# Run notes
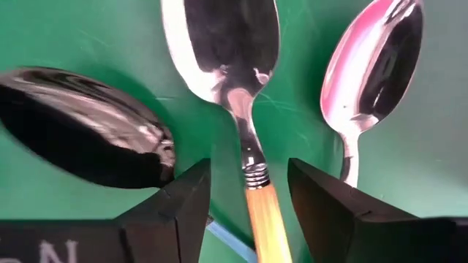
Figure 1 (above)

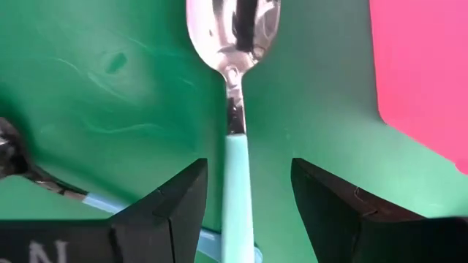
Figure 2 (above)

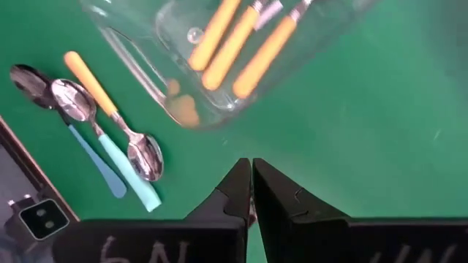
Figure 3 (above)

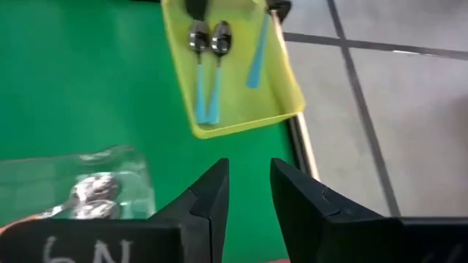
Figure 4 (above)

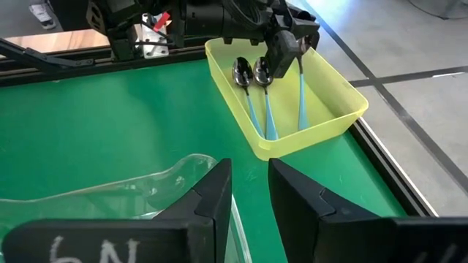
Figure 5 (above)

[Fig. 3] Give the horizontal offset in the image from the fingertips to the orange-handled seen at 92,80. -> Left: 178 millimeters.
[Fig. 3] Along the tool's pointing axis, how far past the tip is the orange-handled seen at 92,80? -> 189 millimeters.
